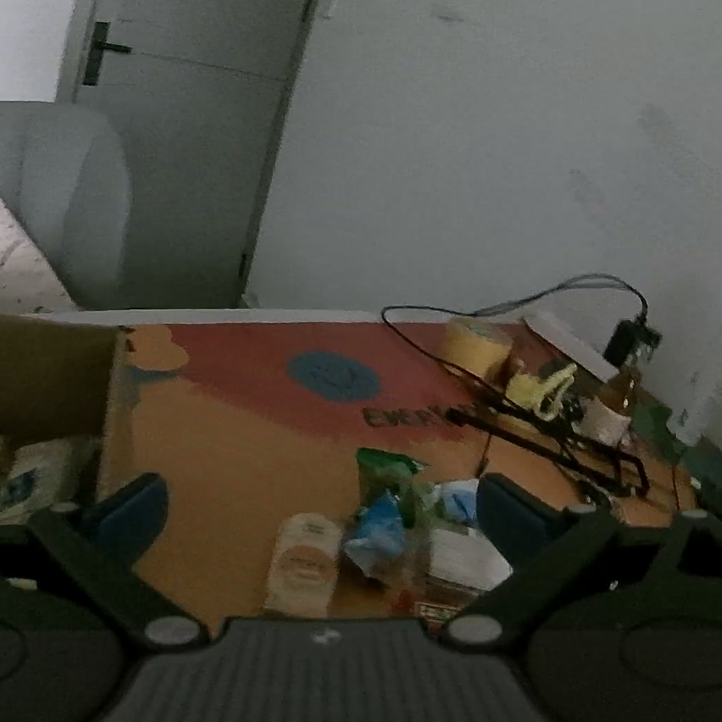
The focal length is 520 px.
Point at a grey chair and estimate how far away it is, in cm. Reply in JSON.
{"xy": [18, 205], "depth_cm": 88.9}
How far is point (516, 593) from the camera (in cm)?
6.8
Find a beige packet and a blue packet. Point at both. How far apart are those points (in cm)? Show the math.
Beige packet: pixel (306, 562), depth ≈ 27.6 cm
Blue packet: pixel (379, 521), depth ≈ 31.4 cm
Gap in the image plane ≈ 4.6 cm
Depth gap = 31.4 - 27.6 = 3.8 cm
Distance = √(gap in the image plane² + depth gap²) = √(4.6² + 3.8²) = 6.0 cm
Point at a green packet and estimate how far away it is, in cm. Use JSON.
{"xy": [386, 468], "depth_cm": 34.3}
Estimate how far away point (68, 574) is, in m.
0.070
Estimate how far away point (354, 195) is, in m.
1.535
